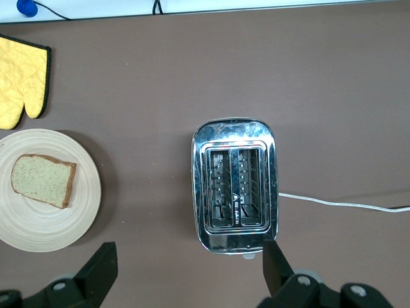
**Quick one: depth of the plate seen at x=39, y=225 in m?**
0.620

**What's the depth of pixel x=317, y=139 in this frame in m?**
0.619

**Tell me how far into the scene pixel x=113, y=273 sits, measured from the camera. Measure in m.**
0.145

**distance camera pixel x=363, y=269
Measure in m.**
0.626

**Estimate the camera's range to pixel x=344, y=165. Measure in m.**
0.619

**the depth at pixel x=350, y=124 in m?**
0.616

**Please tell me the depth of pixel x=399, y=137 as seen from the camera. Measure in m.**
0.615

